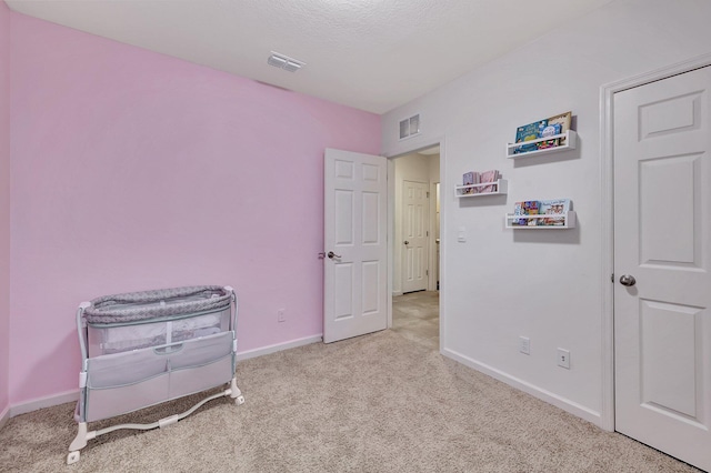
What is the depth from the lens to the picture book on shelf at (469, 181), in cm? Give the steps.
Edge pixels: (470, 171), (470, 193)
True size across the line of sight ≈ 18.5 cm
Size in the image = 193 − 171 = 22 px
Focal length ≈ 310 px
Depth = focal length × true size / size in the image = 310 × 18.5 / 22 = 260.7 cm
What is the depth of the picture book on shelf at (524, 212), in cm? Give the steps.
Edge pixels: (513, 213), (539, 213)
True size across the line of sight ≈ 18.6 cm
Size in the image = 539 − 513 = 26 px
Depth = focal length × true size / size in the image = 310 × 18.6 / 26 = 221.8 cm
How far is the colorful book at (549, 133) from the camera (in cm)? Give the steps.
Edge pixels: (545, 124), (545, 148)
True size across the line of sight ≈ 15.6 cm
Size in the image = 148 − 124 = 24 px
Depth = focal length × true size / size in the image = 310 × 15.6 / 24 = 201.5 cm
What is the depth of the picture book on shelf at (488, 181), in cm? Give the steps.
Edge pixels: (479, 176), (501, 176)
True size across the line of sight ≈ 17.3 cm
Size in the image = 501 − 479 = 22 px
Depth = focal length × true size / size in the image = 310 × 17.3 / 22 = 243.8 cm
